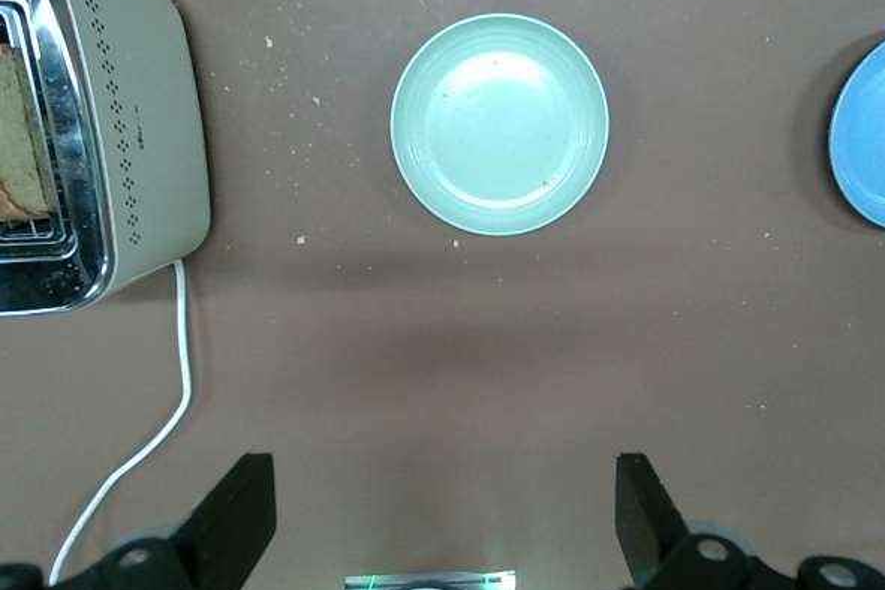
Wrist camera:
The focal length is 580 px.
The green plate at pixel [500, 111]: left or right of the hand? Right.
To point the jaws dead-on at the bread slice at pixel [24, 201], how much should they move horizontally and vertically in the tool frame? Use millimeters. Left by 278 millimeters / up by 72 millimeters.
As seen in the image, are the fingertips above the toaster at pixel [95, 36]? No.
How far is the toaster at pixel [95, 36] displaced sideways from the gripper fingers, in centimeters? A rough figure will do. Left by 25 centimeters.
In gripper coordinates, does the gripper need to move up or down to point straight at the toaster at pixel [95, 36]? Up.
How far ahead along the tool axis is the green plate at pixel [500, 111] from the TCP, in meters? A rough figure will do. Approx. 0.39 meters.
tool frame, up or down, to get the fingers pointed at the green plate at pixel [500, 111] Up.
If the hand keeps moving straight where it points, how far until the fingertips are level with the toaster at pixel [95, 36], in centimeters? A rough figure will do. Approx. 23 centimeters.
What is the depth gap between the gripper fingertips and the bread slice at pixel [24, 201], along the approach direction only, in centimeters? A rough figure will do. Approx. 20 centimeters.
